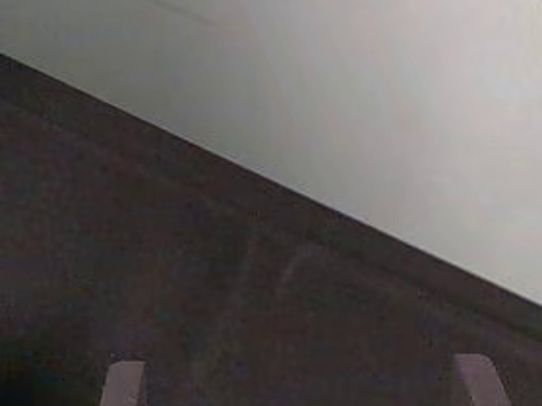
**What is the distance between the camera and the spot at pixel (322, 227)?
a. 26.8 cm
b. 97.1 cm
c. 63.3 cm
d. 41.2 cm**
d.

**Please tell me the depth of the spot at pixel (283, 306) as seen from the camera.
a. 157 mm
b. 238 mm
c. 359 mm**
c.

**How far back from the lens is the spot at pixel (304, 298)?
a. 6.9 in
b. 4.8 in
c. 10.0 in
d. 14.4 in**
d.

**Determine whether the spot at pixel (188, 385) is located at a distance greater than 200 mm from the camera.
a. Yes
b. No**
a.

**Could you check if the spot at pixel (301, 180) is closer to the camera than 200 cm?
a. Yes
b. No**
a.

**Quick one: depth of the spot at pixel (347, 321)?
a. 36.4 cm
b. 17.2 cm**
a.

